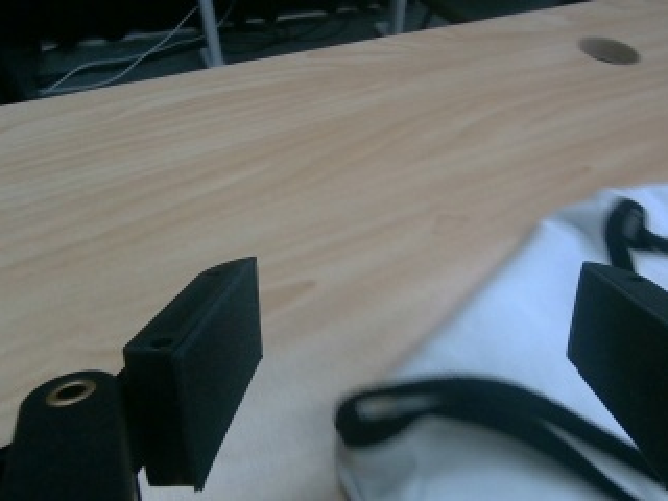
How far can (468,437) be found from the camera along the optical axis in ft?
0.476

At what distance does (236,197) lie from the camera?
23.0 centimetres

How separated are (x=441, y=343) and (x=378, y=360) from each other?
1.02 inches

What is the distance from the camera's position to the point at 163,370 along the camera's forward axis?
0.067 metres

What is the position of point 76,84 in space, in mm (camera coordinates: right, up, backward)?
(-882, 571, -1627)

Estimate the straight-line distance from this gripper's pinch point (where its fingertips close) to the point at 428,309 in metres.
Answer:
0.078

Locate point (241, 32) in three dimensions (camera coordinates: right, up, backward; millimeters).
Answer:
(-387, 918, -1939)

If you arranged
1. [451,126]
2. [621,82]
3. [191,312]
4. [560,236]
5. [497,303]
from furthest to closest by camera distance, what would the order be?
[621,82], [451,126], [560,236], [497,303], [191,312]

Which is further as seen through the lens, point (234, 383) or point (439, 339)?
point (439, 339)

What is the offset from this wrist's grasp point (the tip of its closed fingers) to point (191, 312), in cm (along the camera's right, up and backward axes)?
(-4.3, -0.3, 3.4)

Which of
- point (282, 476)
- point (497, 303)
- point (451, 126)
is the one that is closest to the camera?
point (282, 476)

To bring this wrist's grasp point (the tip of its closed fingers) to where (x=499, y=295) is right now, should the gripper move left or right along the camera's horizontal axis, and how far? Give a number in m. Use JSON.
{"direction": "right", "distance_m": 0.045}

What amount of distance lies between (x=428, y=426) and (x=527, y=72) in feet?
0.930

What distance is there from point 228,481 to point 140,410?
0.089 metres

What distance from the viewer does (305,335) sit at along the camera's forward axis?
0.178m

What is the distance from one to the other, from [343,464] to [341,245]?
0.317 feet

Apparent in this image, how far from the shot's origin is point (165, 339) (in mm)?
70

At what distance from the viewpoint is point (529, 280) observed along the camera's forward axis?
0.176 metres

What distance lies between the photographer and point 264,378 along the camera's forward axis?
6.54 inches

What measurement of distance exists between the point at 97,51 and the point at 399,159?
1.922m

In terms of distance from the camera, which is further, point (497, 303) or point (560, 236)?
point (560, 236)

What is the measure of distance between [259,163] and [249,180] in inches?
0.58

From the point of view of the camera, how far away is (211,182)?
237 mm

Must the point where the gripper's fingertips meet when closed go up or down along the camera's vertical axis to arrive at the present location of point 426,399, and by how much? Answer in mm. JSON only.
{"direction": "down", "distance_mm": 37}

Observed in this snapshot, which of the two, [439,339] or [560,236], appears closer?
[439,339]

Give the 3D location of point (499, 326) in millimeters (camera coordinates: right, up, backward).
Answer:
(61, -28, -161)

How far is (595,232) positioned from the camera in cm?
19.7
